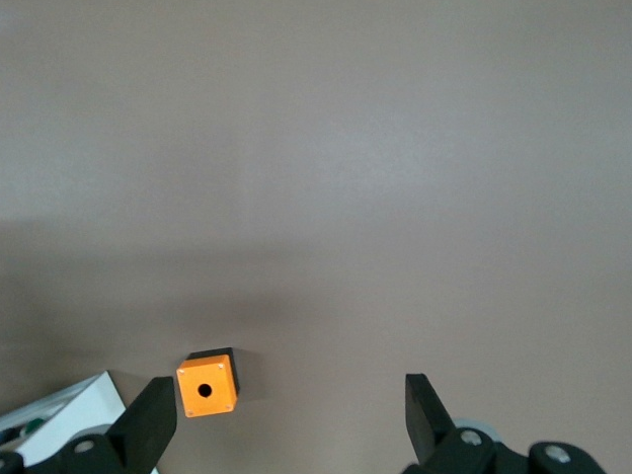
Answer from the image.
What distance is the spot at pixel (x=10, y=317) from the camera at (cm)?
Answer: 63.2 cm
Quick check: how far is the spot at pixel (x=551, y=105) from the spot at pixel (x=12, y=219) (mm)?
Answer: 857 mm
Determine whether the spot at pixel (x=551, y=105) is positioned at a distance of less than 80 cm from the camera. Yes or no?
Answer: yes
